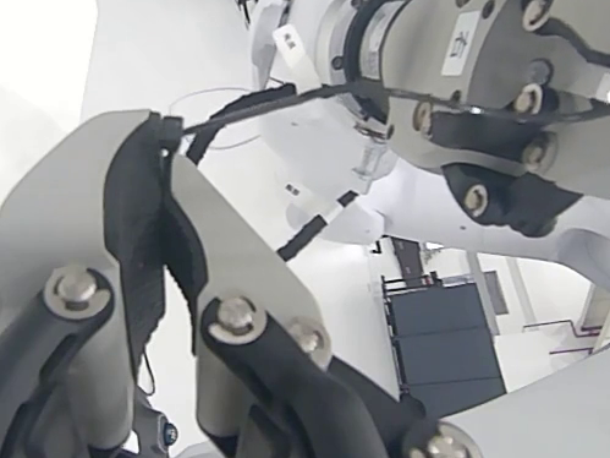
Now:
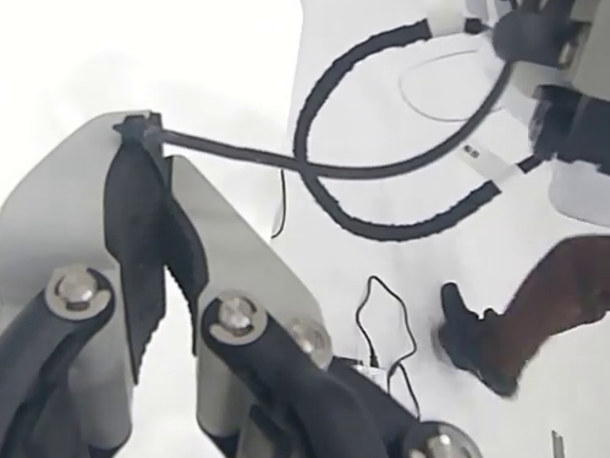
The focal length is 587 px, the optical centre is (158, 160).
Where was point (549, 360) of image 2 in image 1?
hidden
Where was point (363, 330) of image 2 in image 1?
hidden
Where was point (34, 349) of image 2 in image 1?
on the gripper
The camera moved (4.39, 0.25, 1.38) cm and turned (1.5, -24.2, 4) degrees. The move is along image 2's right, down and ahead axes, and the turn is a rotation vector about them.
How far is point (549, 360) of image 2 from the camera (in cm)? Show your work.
In image 1: hidden, so can't triangulate
Estimated depth ≈ 255.3 cm
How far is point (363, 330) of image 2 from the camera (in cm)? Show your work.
In image 1: hidden, so can't triangulate
Estimated depth ≈ 175.8 cm
